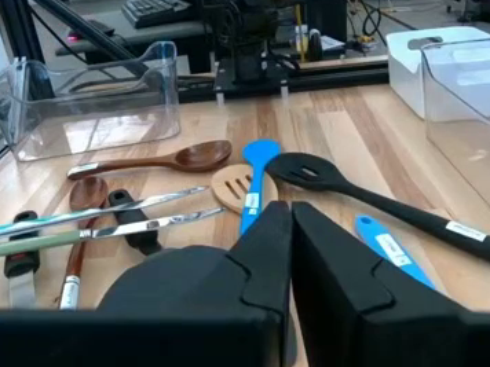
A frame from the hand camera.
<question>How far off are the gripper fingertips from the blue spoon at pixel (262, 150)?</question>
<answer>0.425 m.</answer>
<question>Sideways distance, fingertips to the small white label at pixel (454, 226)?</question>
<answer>Right by 0.156 m.</answer>
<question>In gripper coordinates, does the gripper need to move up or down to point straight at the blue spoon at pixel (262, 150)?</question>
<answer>Down.</answer>
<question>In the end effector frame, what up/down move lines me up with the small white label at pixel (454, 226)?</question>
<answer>Down by 0.134 m.</answer>
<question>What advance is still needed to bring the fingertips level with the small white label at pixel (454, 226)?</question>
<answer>0.220 m.</answer>
